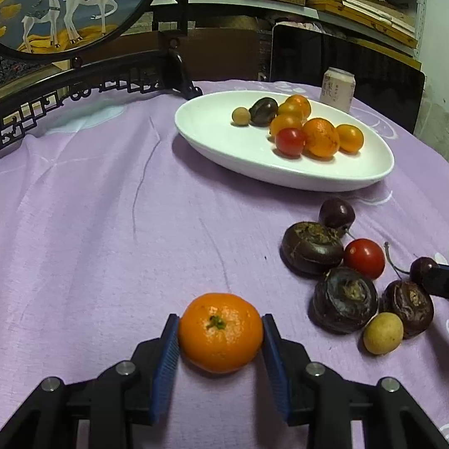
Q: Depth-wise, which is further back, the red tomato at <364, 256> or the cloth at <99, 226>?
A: The cloth.
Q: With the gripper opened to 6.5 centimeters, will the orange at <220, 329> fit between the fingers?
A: Yes.
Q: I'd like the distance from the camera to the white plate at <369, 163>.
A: Approx. 25.1 centimeters.
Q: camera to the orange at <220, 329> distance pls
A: Approx. 10.2 centimeters.
